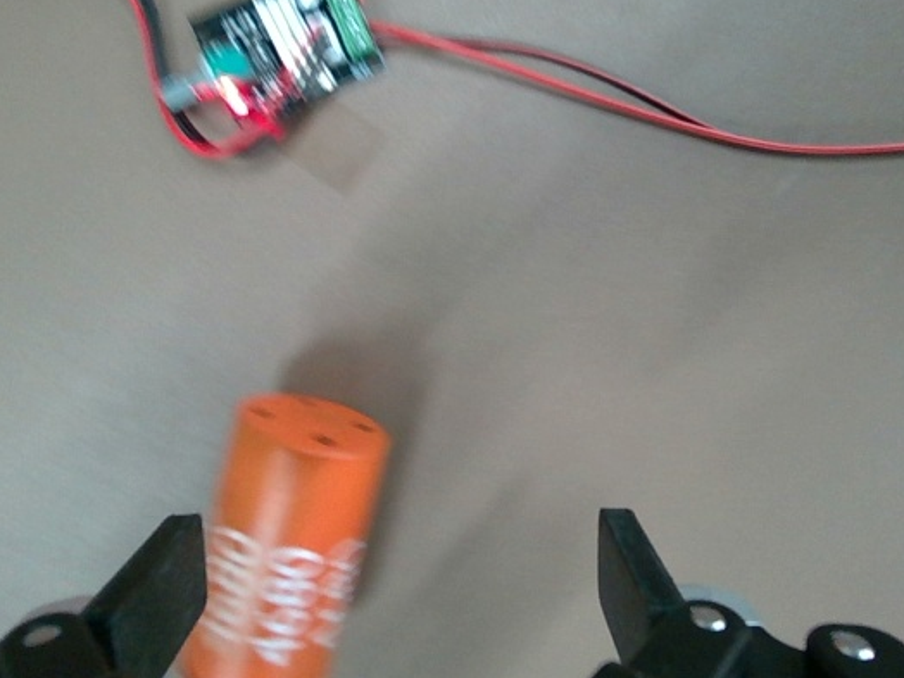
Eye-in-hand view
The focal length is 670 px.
Question: Move the end effector until it points at the small circuit board @ (283, 47) — how far in each direction, sideways and vertical? Answer in a sentence.
Answer: To face the small circuit board @ (283, 47) head-on, the hand should translate 1 inch left and 5 inches up.

